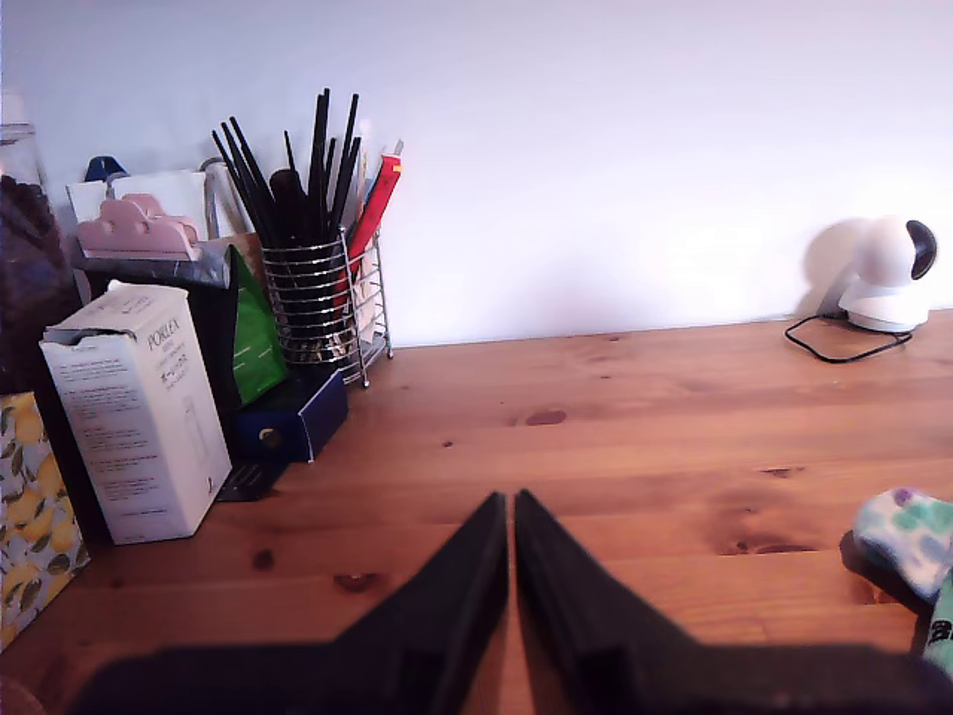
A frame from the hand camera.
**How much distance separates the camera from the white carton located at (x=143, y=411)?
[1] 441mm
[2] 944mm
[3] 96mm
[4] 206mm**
1

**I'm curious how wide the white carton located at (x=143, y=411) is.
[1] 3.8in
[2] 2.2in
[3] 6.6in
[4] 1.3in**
1

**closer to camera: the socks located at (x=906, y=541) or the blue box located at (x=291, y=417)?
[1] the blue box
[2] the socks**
2

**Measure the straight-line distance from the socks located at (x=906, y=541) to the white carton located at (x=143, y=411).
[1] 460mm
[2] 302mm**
1

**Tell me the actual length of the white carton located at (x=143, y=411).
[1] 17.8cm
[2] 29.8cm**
1

